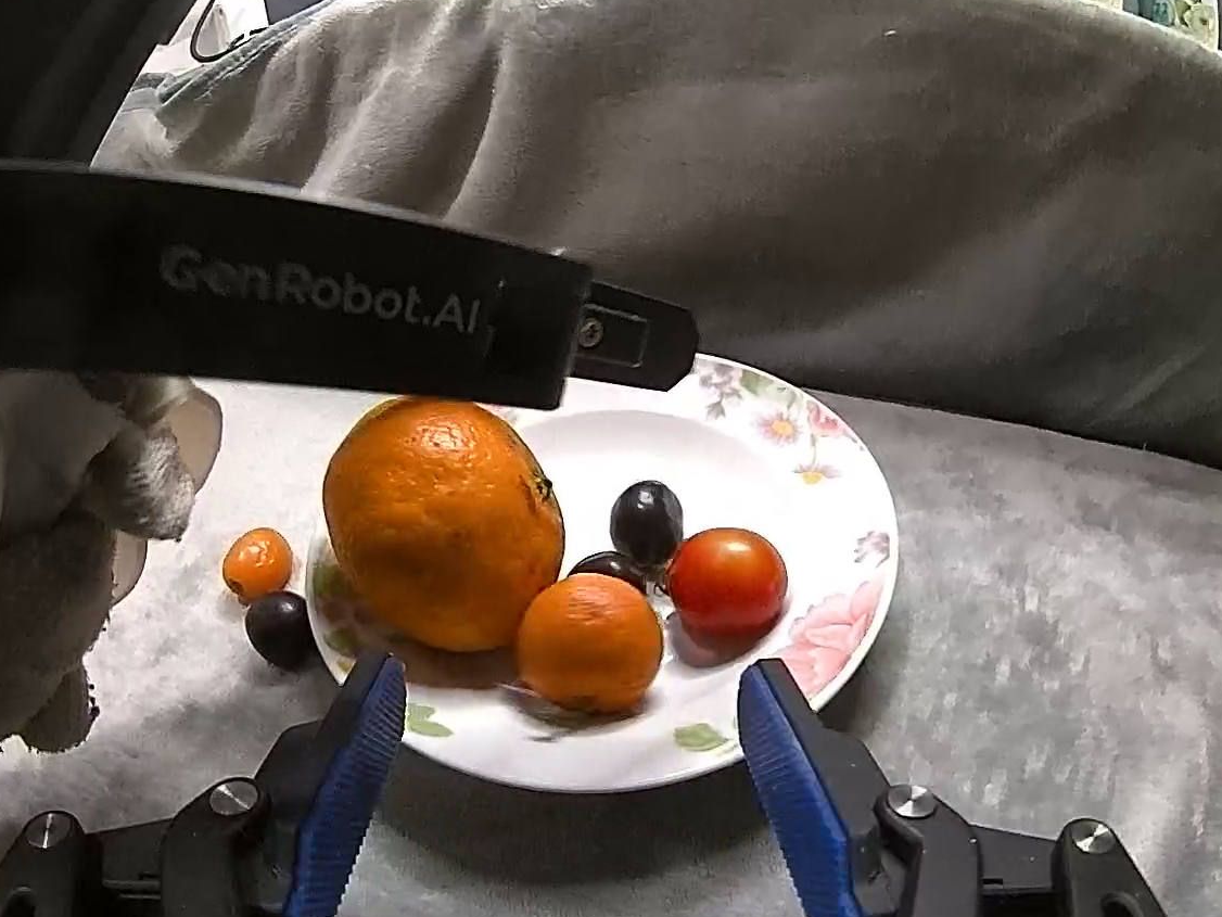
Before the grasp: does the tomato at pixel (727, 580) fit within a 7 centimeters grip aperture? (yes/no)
yes
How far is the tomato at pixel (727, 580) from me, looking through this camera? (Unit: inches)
6.8 inches
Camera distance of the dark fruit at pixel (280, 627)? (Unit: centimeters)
19.4 centimeters
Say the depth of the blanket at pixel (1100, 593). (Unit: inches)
7.0 inches
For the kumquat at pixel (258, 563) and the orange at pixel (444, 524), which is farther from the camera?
the kumquat
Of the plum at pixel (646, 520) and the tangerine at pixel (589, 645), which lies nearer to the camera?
the tangerine
